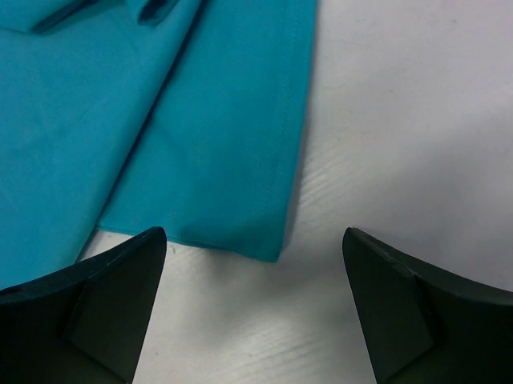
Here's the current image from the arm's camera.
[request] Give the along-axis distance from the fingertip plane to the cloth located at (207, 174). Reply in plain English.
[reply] The approach depth from the fingertips to the cloth located at (207, 174) is about 33 mm.
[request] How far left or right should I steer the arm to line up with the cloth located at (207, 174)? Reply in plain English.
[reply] The sideways correction needed to align the end effector with the cloth located at (207, 174) is 22 mm left.
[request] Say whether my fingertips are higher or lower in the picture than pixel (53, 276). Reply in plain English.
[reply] The fingertips are higher in the picture.
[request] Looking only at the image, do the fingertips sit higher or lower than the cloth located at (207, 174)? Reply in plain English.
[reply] The fingertips are lower in the image.
